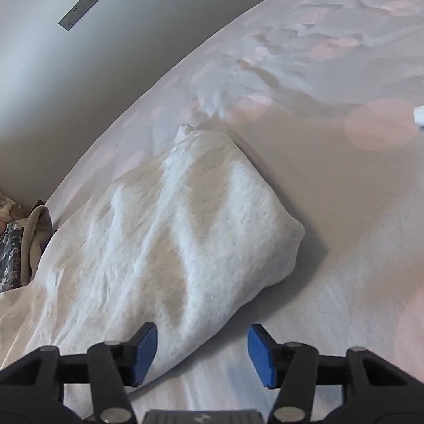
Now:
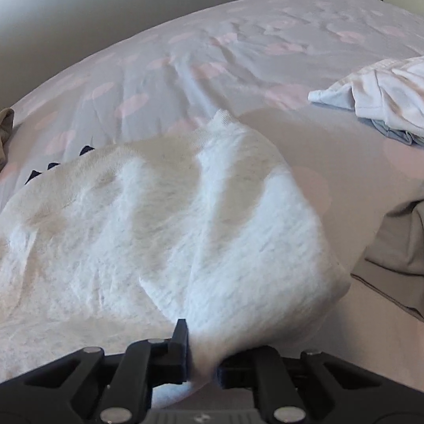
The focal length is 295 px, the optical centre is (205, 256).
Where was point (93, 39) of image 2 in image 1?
[120, 98]
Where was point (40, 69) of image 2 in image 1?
[78, 142]
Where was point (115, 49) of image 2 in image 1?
[139, 106]
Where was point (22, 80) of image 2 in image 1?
[63, 157]
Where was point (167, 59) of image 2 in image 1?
[196, 104]
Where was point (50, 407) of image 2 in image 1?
on the gripper
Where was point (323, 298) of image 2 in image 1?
moved
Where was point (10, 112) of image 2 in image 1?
[43, 210]
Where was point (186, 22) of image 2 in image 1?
[204, 52]
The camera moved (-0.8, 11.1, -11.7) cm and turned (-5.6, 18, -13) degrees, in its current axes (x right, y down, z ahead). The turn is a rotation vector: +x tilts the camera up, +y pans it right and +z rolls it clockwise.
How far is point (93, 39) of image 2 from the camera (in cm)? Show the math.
Same point in image 1: (120, 98)
Lens distortion: too large to triangulate
Depth ≈ 130.4 cm
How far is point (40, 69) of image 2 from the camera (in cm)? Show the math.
Same point in image 1: (78, 142)
Lens distortion: too large to triangulate
Depth ≈ 135.6 cm
